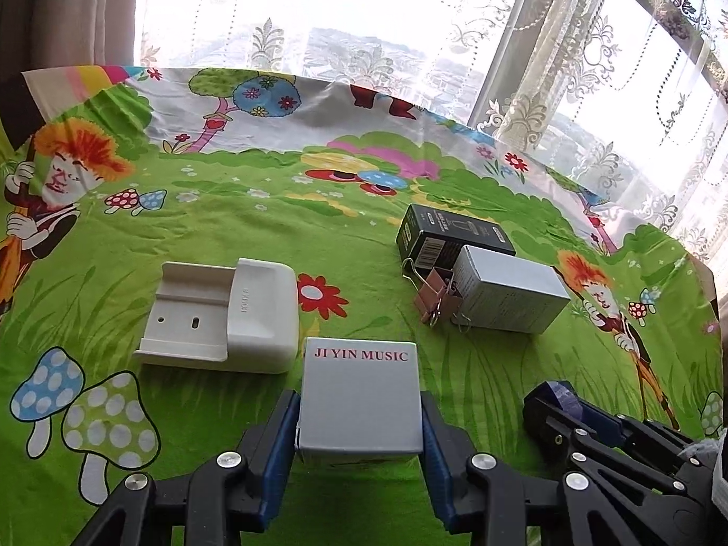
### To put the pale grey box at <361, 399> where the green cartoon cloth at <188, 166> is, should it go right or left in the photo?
Left.

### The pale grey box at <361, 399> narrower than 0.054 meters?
Yes.

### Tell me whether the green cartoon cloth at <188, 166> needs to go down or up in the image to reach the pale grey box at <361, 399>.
Down.

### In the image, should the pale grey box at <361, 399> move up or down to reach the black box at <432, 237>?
Up.

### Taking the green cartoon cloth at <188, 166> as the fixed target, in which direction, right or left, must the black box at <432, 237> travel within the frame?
Left.

